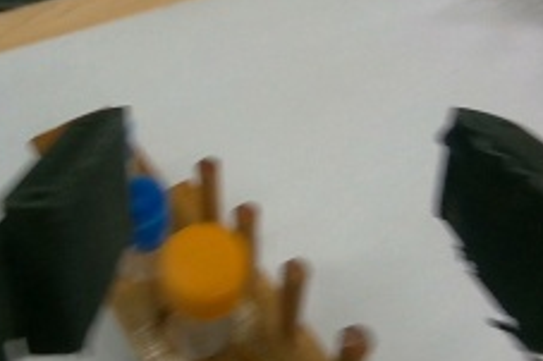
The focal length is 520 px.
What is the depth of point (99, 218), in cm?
8.1
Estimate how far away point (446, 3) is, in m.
0.42
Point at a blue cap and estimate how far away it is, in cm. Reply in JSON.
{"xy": [149, 204], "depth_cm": 14.0}
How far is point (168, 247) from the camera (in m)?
0.13
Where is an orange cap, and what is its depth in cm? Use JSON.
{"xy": [206, 254], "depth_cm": 12.6}
